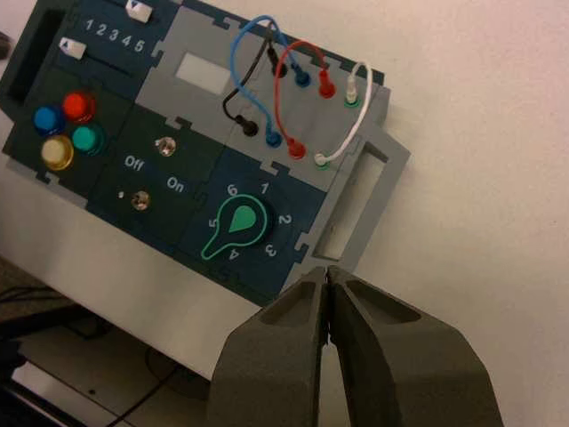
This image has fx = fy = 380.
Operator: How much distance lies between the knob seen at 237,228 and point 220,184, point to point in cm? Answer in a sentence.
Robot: The real-world distance between the knob seen at 237,228 and point 220,184 is approximately 4.9 cm.
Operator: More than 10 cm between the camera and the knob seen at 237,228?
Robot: yes
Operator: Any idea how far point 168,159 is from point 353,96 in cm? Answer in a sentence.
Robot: Between point 168,159 and point 353,96, the distance is 16.9 cm.
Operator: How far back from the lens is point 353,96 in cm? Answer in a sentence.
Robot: In camera coordinates, point 353,96 has a depth of 29.9 cm.
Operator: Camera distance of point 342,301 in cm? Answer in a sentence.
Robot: The camera depth at point 342,301 is 10.9 cm.
